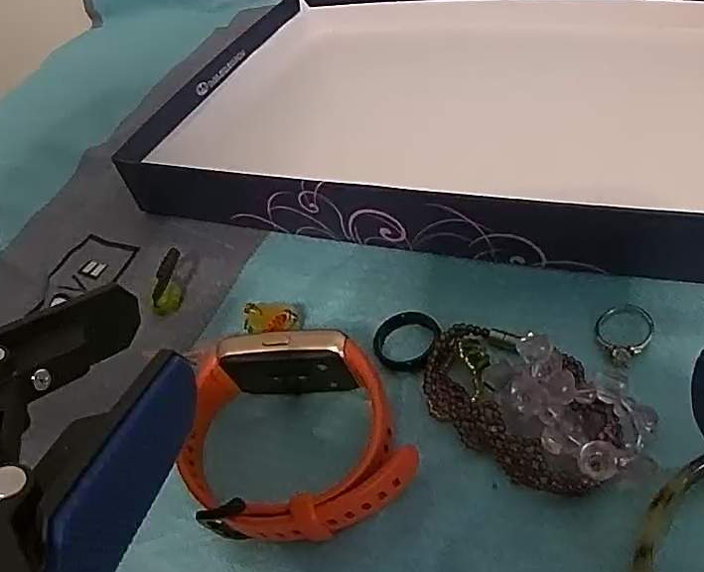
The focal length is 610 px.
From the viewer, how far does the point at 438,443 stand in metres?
0.171

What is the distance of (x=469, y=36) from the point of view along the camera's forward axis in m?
0.320

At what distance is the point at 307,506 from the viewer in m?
0.149

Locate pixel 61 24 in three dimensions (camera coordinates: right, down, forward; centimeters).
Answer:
(-40.0, -32.4, 69.1)

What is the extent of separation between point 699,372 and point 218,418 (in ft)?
0.486

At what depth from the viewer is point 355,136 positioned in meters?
0.282

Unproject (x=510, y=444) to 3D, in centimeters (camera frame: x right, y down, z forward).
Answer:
(4.1, 4.3, 15.5)

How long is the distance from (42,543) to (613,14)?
13.11 inches

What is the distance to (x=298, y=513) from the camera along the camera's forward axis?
149 mm

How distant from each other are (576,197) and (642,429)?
10.0cm

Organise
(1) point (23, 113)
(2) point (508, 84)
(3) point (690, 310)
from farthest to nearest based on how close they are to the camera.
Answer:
(1) point (23, 113)
(2) point (508, 84)
(3) point (690, 310)

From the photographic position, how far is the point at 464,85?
0.941 ft

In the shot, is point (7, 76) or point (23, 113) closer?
point (23, 113)

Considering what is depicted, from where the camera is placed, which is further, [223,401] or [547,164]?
[547,164]

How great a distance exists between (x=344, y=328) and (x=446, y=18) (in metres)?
0.218

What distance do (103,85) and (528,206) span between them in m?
0.378

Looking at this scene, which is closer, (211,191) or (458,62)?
(211,191)

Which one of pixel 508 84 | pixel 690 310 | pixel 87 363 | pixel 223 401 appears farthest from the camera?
pixel 508 84

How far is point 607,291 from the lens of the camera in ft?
0.609

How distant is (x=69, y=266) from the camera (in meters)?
0.280

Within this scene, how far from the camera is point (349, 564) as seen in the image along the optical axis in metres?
0.154

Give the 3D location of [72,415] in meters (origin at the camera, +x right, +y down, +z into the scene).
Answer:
(-0.108, 0.053, 0.216)

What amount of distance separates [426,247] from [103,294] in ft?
0.375
